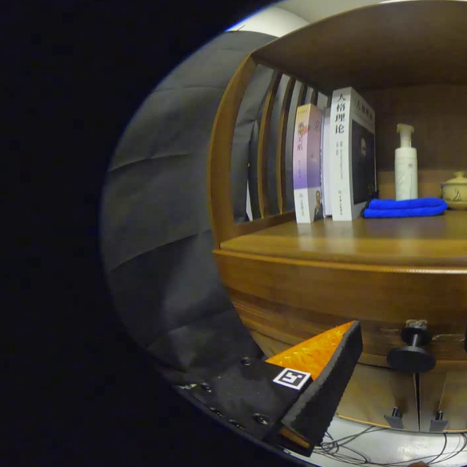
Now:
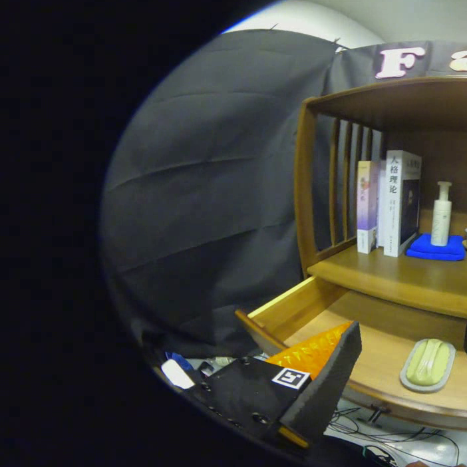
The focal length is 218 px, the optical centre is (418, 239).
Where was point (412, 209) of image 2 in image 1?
[367, 167]
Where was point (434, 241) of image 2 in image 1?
[400, 198]
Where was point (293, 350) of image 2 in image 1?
on the gripper
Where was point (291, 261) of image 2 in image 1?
hidden
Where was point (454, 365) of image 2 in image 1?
out of view
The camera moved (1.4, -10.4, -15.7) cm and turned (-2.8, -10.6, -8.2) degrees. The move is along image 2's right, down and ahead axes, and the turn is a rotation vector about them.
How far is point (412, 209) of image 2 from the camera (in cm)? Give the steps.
Same point in image 1: (367, 167)
Lens distortion: too large to triangulate
Estimated depth ≈ 55.3 cm
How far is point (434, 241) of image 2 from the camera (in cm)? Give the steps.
Same point in image 1: (400, 198)
Lens distortion: too large to triangulate
Estimated depth ≈ 54.8 cm
